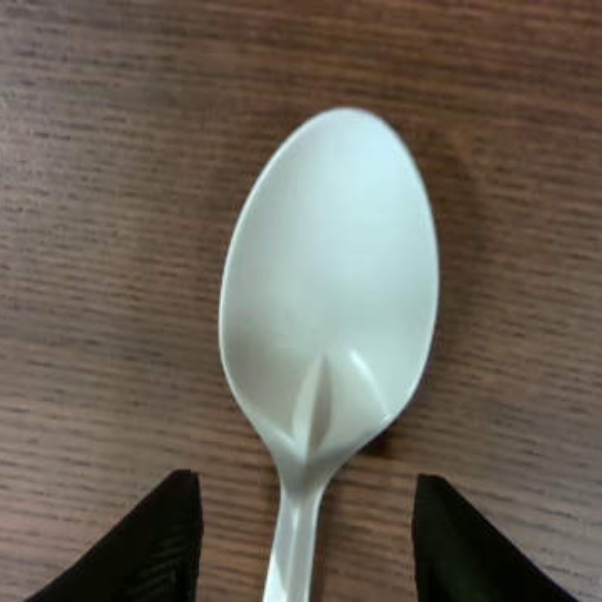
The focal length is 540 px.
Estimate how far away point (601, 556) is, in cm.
10.9
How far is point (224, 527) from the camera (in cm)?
11.6
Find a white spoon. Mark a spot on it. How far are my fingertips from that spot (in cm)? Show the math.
Where the fingertips would meet: at (304, 498), depth: about 9.5 cm
White spoon: at (328, 308), depth: about 9.4 cm
Ahead = object depth - fingertip depth = 9.4 - 9.5 = -0.1 cm
Right of the fingertips: about 0.4 cm
Down from the fingertips: about -3.3 cm
Distance = sqrt(ahead^2 + right^2 + down^2) = sqrt((-0.1)^2 + 0.4^2 + (-3.3)^2) = 3.3 cm
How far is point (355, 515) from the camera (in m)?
0.112
